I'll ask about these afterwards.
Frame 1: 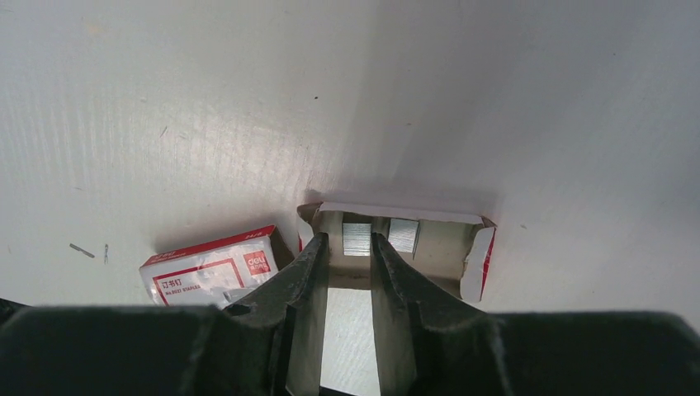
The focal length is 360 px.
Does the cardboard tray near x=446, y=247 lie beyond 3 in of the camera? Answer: yes
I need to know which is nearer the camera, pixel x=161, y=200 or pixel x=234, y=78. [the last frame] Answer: pixel x=234, y=78
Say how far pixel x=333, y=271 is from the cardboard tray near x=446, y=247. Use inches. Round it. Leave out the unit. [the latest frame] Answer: 2
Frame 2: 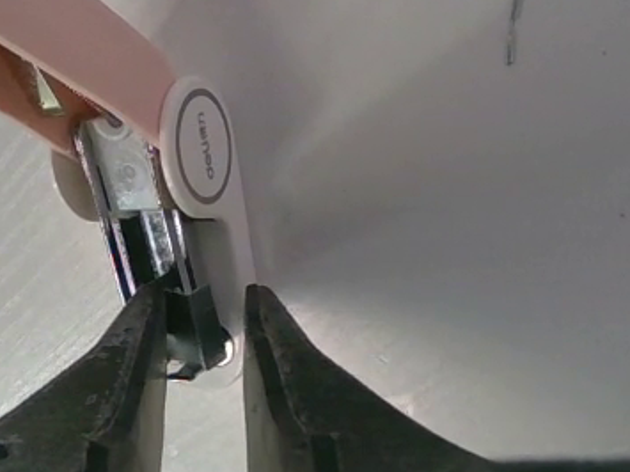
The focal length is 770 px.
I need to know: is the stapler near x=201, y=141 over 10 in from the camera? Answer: no
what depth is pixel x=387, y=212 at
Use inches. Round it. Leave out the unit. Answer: 6
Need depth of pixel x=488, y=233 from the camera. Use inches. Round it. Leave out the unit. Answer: 5
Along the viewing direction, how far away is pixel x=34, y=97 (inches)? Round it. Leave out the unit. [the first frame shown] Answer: 5
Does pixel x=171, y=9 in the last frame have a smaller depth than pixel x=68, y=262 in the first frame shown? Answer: yes
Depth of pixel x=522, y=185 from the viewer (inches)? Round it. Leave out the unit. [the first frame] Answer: 5
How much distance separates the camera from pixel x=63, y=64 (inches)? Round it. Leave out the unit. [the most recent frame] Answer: 4
